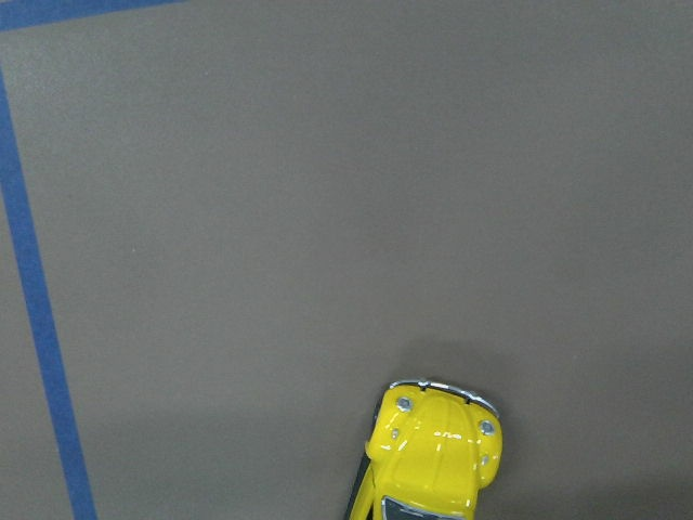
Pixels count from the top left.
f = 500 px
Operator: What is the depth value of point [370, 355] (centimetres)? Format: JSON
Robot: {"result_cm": 20.4}
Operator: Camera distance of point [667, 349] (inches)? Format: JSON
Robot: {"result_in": 7.9}
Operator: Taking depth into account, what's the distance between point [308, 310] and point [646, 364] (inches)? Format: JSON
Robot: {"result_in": 5.4}
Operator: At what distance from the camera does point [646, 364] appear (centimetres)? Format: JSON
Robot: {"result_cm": 20.2}
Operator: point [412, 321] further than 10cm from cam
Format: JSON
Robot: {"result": true}
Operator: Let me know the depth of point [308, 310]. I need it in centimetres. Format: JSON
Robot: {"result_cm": 20.1}
